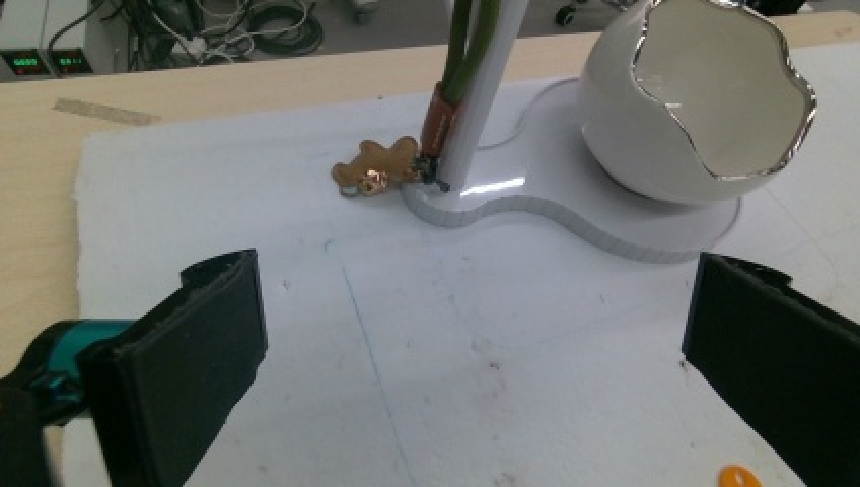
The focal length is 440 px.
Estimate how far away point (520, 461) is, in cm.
21.4
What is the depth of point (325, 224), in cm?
26.6
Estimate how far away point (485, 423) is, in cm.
22.1
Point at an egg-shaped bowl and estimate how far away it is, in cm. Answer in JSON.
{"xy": [698, 104], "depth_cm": 30.7}
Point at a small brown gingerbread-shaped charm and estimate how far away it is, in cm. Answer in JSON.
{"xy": [380, 165], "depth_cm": 28.0}
